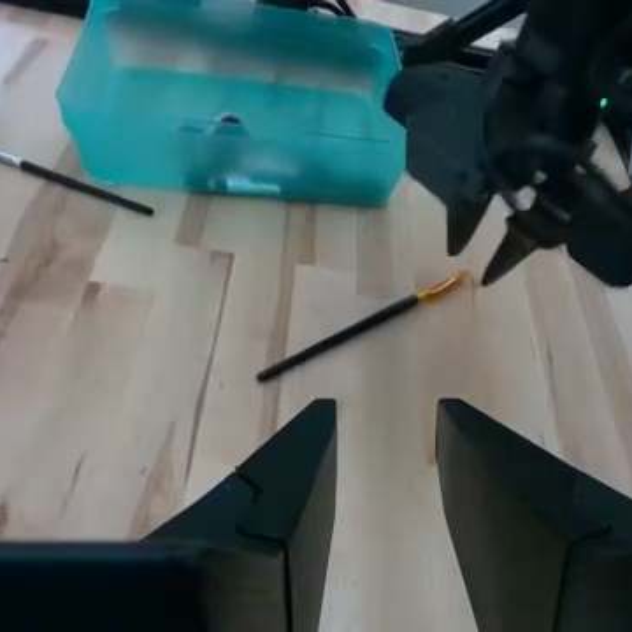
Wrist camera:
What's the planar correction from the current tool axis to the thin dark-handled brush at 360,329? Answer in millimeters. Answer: right 4 millimeters / down 79 millimeters
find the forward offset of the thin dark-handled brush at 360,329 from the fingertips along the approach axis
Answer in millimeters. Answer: 260 millimeters
